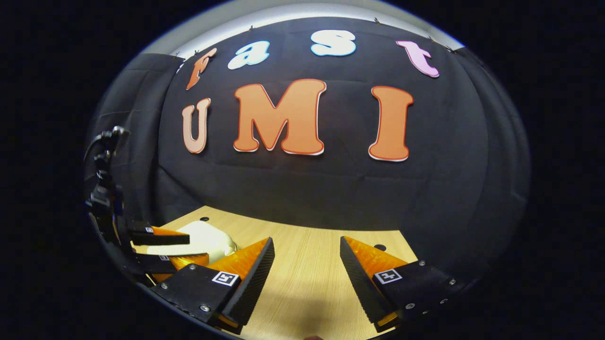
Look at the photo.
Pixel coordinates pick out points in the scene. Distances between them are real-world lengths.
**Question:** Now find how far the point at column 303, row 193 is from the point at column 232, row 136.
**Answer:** 38.8 cm

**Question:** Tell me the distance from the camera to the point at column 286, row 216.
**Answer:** 63.8 cm

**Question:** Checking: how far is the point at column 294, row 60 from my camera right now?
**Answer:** 43.4 cm

